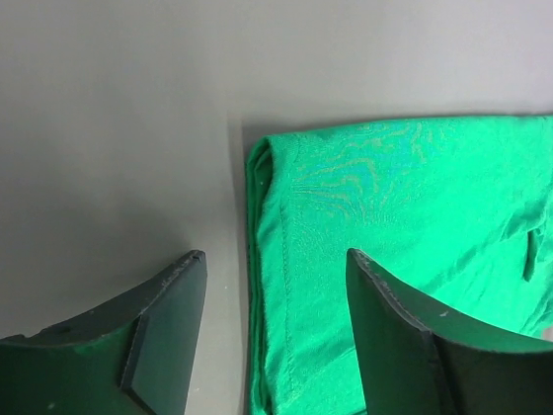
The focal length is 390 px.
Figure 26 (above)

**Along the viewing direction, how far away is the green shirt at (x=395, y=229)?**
The depth is 239 mm.

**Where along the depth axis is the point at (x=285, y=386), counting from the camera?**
196 mm.

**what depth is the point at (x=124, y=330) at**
73 mm, roughly.

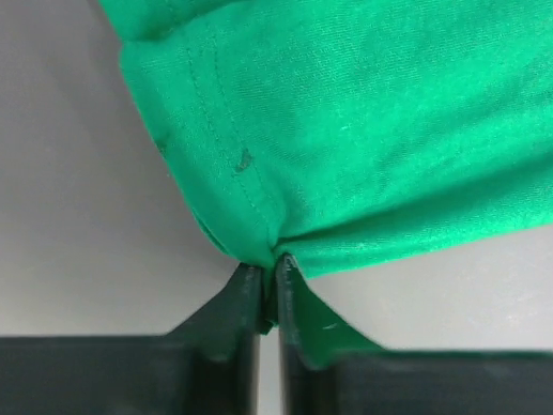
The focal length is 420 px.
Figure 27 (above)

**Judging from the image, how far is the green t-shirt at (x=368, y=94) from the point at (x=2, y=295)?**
That's roughly 141 mm.

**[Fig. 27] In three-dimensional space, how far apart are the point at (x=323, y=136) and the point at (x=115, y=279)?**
Somewhere around 88 mm.

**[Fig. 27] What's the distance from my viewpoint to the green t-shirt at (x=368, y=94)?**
It's roughly 121 mm from the lens.

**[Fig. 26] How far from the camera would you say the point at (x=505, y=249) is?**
394 mm.

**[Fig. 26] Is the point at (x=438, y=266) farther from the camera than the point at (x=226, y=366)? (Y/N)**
Y.

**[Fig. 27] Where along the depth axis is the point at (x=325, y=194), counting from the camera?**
It's 136 mm away.

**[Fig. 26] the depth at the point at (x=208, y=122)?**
I'd say 139 mm.

